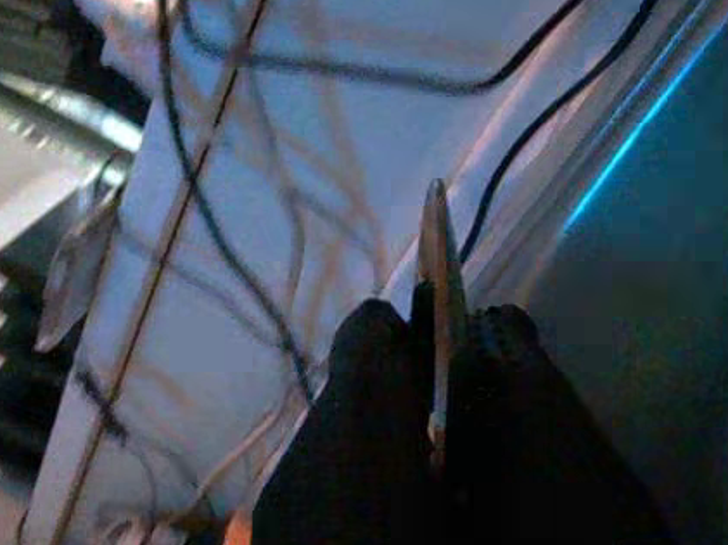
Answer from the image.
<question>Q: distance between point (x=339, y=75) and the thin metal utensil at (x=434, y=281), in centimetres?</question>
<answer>roughly 34.4cm</answer>
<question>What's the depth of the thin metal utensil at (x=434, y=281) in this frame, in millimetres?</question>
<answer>roughly 92mm</answer>
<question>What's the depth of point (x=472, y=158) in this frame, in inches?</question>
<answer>roughly 17.1in</answer>
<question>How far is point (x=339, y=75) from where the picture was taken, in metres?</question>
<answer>roughly 0.414m</answer>
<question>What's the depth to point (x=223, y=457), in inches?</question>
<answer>roughly 25.5in</answer>
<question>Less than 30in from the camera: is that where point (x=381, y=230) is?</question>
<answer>yes</answer>
